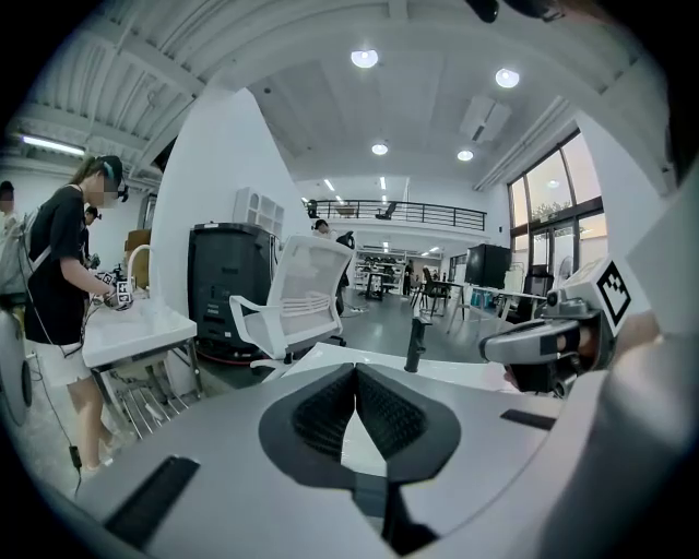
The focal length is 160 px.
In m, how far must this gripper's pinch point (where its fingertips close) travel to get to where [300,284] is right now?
0.696

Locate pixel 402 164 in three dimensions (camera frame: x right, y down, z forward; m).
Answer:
(1.863, -4.437, 5.301)

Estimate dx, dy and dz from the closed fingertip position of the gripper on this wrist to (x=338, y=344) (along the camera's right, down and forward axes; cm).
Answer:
(-15.8, 58.4, 151.8)

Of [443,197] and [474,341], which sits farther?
[443,197]

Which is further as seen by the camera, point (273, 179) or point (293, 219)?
point (293, 219)

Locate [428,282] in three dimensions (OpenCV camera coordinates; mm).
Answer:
(1583, -1, 3273)

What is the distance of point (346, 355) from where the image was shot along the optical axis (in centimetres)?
56.3

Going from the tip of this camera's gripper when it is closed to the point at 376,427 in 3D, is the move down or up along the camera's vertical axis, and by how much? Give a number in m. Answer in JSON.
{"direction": "down", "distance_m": 0.030}

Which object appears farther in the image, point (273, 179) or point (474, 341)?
point (273, 179)

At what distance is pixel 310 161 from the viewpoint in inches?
231.83

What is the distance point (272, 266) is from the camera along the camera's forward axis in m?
1.310

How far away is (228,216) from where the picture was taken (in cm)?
201.8

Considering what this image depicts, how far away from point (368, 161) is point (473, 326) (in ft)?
20.988

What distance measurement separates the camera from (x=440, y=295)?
3.235 meters

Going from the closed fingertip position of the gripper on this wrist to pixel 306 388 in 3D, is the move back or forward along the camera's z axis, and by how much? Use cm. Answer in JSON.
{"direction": "back", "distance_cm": 3.9}

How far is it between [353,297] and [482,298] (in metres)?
3.125

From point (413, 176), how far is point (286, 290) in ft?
22.519

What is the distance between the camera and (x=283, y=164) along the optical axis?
117.78 inches

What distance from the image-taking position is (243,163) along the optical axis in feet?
6.521

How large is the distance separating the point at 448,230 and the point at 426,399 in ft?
21.237

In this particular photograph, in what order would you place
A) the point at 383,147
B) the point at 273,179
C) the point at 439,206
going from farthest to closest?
the point at 439,206 → the point at 383,147 → the point at 273,179

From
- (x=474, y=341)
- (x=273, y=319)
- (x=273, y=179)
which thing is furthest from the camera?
(x=273, y=179)

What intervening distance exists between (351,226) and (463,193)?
4565mm

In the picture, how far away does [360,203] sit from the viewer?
6.350 meters

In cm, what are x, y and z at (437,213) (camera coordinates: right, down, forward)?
(313.0, -255.4, 547.8)

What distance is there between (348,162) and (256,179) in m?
4.693

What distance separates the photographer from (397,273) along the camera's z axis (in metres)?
5.944
